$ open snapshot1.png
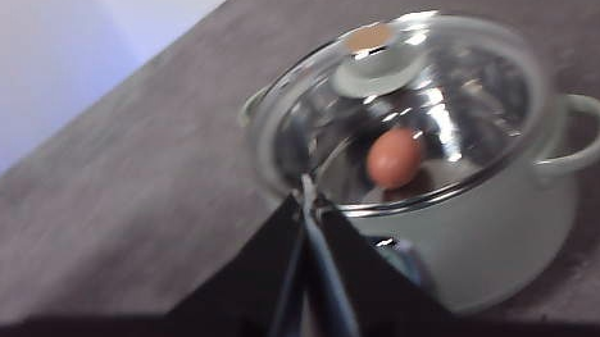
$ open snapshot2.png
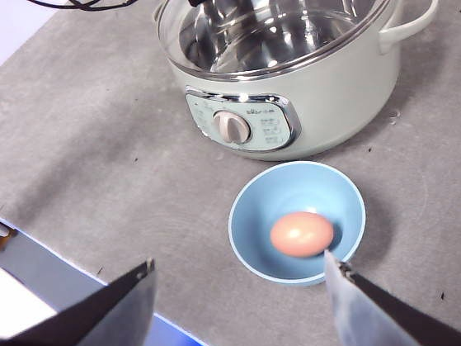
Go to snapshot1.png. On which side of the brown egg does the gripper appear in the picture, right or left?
left
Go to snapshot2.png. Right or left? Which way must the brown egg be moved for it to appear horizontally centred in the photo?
left
